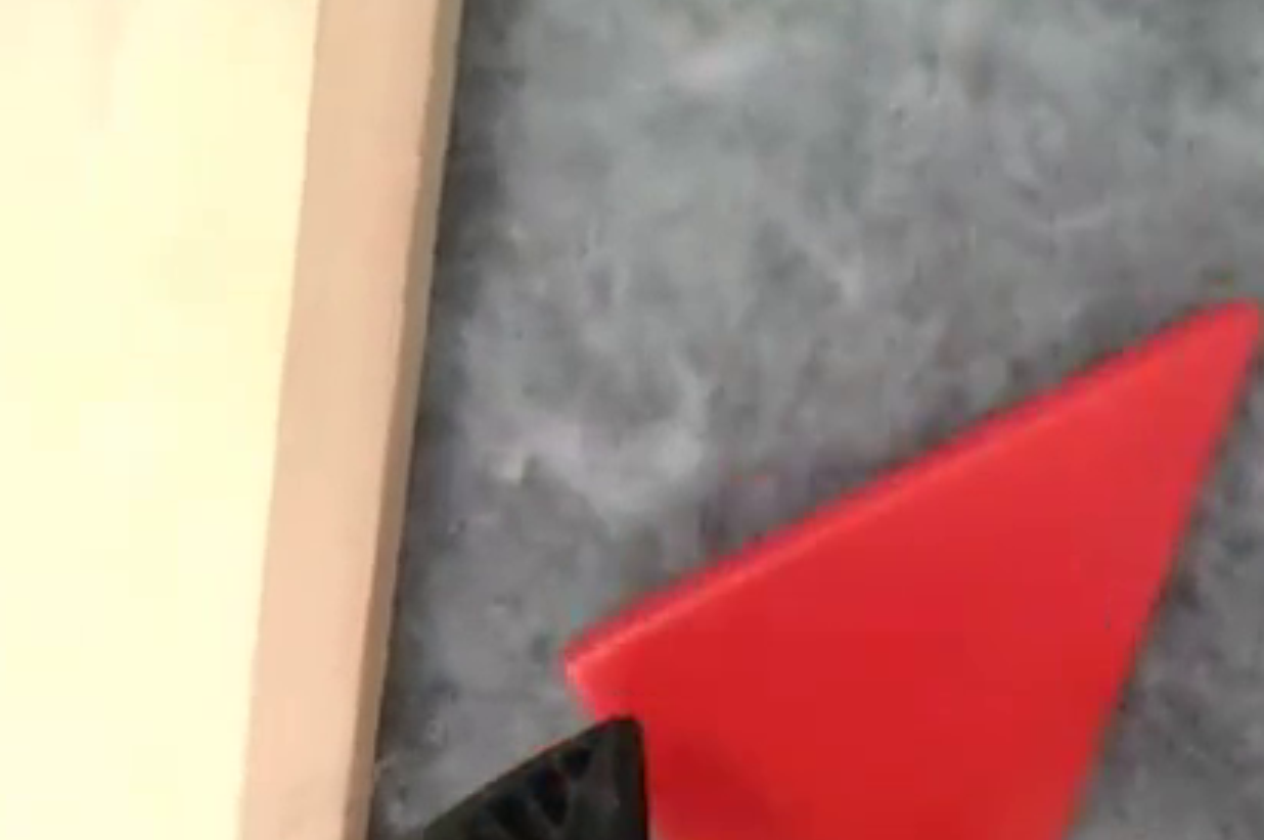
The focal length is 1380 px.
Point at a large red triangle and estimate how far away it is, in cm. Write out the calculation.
Location: (878, 694)
Endpoints: (902, 469), (1076, 800)
Span in the image = √((1076 - 902)² + (800 - 469)²) = 374 px
Actual span ≈ 3.5 cm
Distance from the camera = focal length · actual span / span in the image = 1380 · 3.5 / 374 = 12.9 cm
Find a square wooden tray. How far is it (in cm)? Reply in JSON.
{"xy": [93, 96], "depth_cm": 12.1}
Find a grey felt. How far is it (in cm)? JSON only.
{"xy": [863, 121], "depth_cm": 12.3}
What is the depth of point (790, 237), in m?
0.12
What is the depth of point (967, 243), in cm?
12.5
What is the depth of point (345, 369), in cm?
11.9
